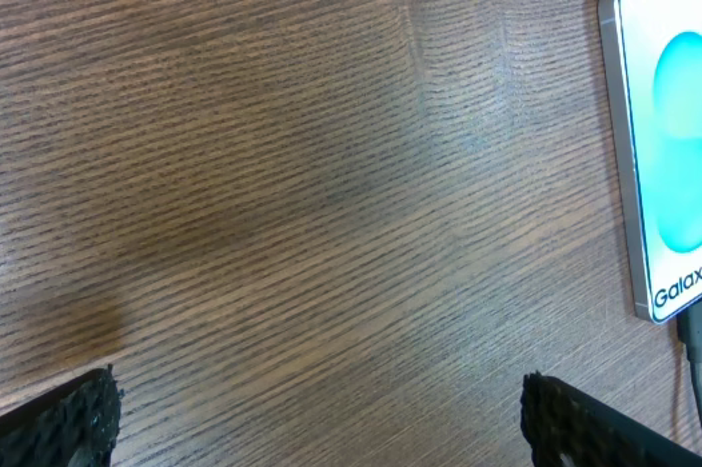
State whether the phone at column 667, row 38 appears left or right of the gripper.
Right for the phone at column 667, row 38.
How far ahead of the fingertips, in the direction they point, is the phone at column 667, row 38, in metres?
0.116 m or so.
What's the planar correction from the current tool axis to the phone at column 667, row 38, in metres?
The gripper should go 0.133 m right and 0.070 m up.
